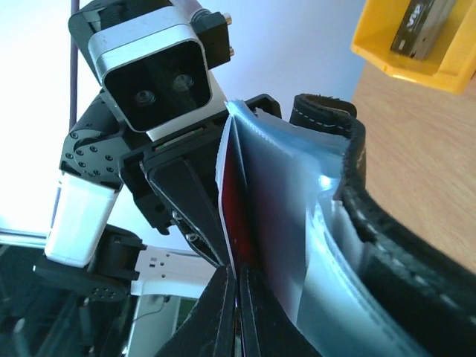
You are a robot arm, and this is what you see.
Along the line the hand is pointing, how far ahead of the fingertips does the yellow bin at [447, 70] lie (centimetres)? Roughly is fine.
23 cm

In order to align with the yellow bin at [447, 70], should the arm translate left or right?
right

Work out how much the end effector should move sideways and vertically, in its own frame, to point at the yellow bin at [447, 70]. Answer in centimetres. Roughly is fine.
right by 21 cm / up by 4 cm

